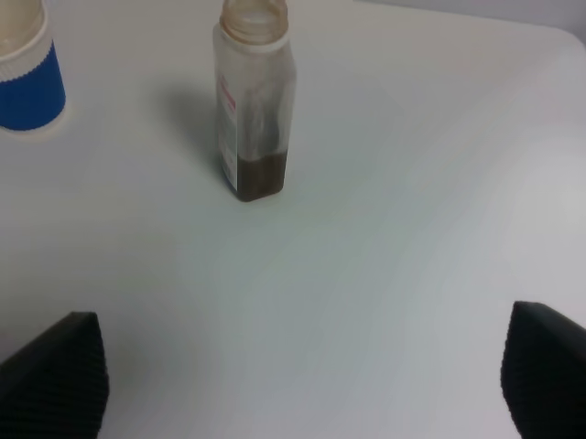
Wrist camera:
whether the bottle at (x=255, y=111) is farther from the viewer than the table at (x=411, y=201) No
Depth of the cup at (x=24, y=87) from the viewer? 39.7 cm
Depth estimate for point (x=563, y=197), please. 46.4 cm
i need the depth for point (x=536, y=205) 45.6 cm
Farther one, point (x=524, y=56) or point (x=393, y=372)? Point (x=524, y=56)
